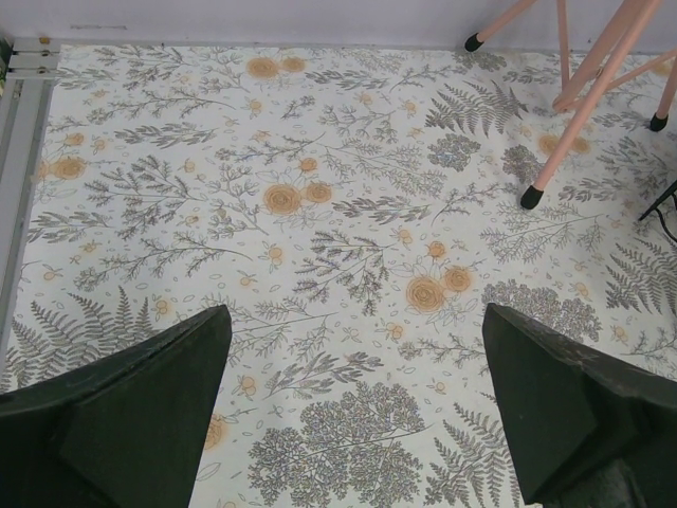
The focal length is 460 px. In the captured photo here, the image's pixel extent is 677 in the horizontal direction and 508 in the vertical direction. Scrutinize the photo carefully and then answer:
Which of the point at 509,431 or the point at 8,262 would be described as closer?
the point at 509,431

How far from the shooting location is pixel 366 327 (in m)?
0.438

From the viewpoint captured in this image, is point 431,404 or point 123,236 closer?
point 431,404

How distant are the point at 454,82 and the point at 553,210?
0.226 meters

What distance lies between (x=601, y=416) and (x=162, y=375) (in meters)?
0.088

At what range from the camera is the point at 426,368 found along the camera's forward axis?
0.425m

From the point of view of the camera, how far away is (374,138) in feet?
1.815

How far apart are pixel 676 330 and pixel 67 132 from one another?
69.8 cm

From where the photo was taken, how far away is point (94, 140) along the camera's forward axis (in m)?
0.507

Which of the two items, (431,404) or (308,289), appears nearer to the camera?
(431,404)

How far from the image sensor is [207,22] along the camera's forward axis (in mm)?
591

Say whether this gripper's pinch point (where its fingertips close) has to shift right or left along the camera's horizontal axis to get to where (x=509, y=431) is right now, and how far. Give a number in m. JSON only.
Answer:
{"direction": "right", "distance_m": 0.042}

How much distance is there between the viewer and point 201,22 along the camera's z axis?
0.590m

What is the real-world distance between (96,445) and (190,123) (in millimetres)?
507

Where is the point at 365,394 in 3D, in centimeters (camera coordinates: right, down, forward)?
(2.5, 12.6, 40.8)

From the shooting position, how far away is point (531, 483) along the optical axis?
107 millimetres

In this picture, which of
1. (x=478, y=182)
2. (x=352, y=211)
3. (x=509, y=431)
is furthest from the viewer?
(x=478, y=182)

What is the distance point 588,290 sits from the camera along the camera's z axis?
1.588ft

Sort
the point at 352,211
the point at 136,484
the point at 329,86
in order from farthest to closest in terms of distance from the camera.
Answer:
1. the point at 329,86
2. the point at 352,211
3. the point at 136,484

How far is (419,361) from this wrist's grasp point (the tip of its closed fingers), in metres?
0.299

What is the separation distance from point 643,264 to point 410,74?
1.237ft

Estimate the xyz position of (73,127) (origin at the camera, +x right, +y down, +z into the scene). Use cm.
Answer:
(-29.0, -13.9, 51.2)

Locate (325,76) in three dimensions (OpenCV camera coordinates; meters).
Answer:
(-0.016, -0.230, 0.594)

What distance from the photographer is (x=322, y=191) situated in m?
0.507

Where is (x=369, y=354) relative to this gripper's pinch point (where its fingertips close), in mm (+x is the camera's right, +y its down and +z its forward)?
(24, 74, 277)

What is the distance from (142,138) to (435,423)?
0.429 metres

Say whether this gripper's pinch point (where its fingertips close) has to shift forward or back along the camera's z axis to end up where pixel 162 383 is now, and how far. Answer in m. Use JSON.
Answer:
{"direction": "back", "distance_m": 0.048}
